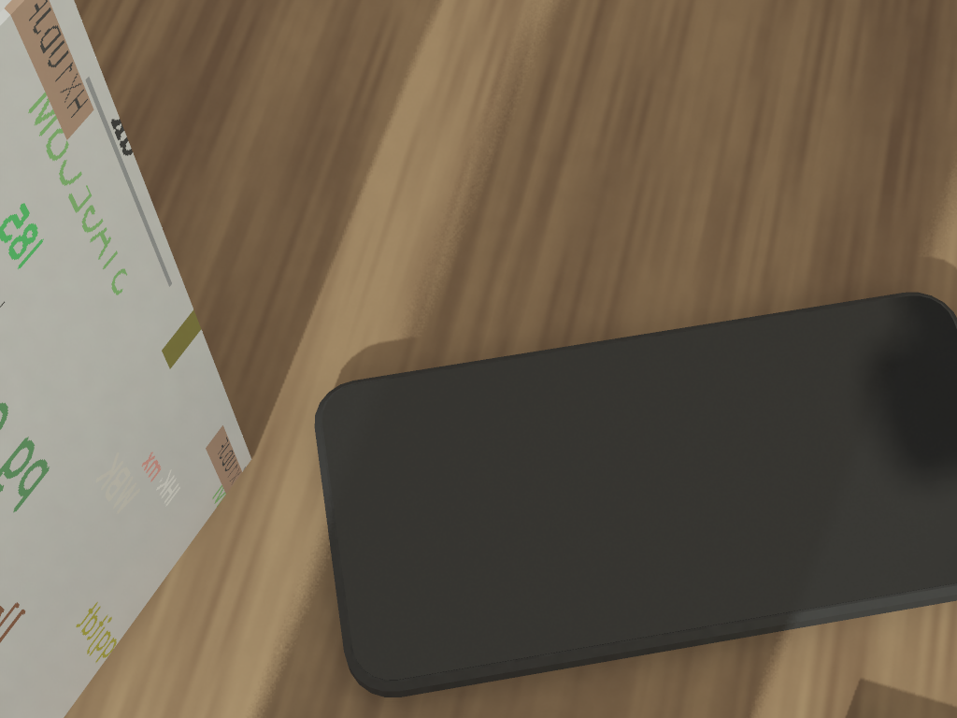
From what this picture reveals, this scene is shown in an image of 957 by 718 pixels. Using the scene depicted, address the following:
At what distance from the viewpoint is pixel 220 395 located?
0.30m

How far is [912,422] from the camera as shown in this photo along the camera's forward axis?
1.084ft

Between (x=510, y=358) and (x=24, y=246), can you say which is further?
(x=510, y=358)

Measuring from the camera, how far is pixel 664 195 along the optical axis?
36.9 cm

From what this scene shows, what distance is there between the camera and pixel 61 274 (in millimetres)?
228

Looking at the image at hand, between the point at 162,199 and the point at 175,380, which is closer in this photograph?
the point at 175,380

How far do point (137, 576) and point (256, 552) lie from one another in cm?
2.9

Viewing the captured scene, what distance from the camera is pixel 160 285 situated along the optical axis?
0.26 m

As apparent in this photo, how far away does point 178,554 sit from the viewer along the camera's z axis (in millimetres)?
325

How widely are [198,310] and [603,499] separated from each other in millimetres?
110

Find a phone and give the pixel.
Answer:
(642, 493)

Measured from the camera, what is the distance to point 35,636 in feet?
0.92

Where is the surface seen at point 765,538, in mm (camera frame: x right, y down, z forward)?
(62, 39, 318)

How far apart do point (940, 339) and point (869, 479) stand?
0.04 m

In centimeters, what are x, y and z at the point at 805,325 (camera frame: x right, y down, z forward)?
(7.6, -0.8, 34.2)

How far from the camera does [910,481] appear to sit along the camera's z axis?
1.062ft

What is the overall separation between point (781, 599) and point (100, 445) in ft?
0.48

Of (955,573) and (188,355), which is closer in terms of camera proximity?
(188,355)
